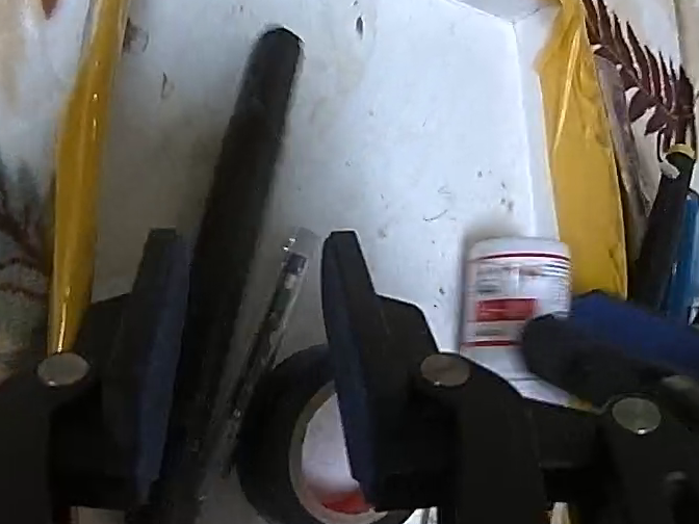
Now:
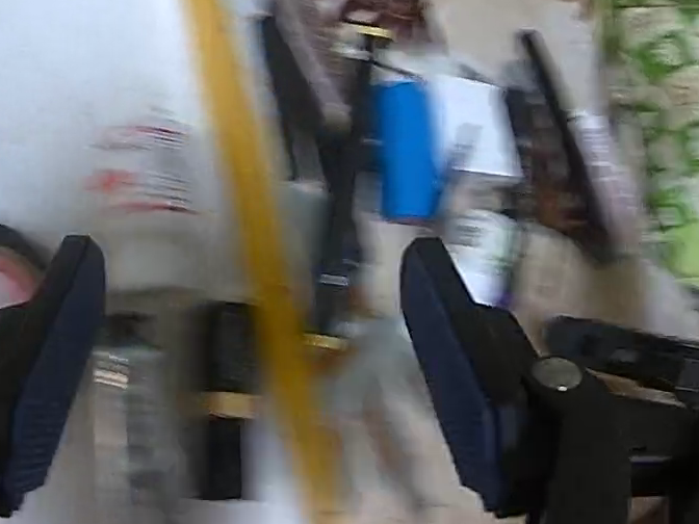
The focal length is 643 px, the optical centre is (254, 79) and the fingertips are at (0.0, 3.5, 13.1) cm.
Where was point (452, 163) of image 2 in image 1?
out of view
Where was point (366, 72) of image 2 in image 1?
[675, 191]
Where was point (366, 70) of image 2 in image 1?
[675, 189]
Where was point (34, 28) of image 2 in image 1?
[401, 90]
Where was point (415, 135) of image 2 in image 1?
[694, 257]
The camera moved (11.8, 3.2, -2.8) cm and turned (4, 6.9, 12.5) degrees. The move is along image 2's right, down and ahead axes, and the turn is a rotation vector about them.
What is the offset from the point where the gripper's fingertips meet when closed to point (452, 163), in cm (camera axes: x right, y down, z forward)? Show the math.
Match in image 1: out of view, so can't triangulate
Depth ≈ 29.6 cm
Right of the camera ≈ 9.5 cm
Down from the camera ≈ 4.1 cm
From the fingertips = (right, down, depth) − fingertips = (9.5, 4.1, 29.6) − (0.0, 3.5, 13.1) = (9.5, 0.6, 16.5) cm
Would the fingertips close on that exact spot? no
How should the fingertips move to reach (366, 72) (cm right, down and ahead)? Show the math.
Match in image 1: (675, 191)
Lens distortion: too large to triangulate
Depth ≈ 28.6 cm
Right of the camera = (x − centre x) × depth ÷ focal length = (366 − 254) × 28.6 ÷ 643 = 5.0 cm
Down from the camera = (y − centre y) × depth ÷ focal length = (72 − 79) × 28.6 ÷ 643 = -0.3 cm
From the fingertips = (right, down, depth) − fingertips = (5.0, -0.3, 28.6) − (0.0, 3.5, 13.1) = (5.0, -3.8, 15.5) cm
Would the fingertips close on that exact spot? no
